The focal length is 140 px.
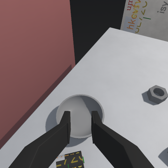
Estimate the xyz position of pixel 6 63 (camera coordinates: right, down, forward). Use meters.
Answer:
(-0.213, -0.055, 0.371)

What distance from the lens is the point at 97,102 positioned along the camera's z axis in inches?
10.04

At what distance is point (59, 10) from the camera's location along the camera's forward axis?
0.48m

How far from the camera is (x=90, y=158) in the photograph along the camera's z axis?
0.22m

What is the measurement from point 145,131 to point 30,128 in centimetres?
20.8

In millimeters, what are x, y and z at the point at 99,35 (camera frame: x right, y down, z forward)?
(238, -727, 2050)

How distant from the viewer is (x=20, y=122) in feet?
1.70

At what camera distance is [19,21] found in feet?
1.17

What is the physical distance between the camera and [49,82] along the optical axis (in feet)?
1.93

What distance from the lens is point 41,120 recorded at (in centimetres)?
26.0

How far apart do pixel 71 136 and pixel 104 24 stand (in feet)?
7.64

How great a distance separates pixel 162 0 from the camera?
1.652 feet

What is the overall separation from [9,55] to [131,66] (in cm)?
32.7

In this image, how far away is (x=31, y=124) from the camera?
0.840ft

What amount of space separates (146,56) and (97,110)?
0.736ft

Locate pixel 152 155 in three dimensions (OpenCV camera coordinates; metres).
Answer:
(0.109, 0.114, 0.220)

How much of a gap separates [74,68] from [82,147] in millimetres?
191
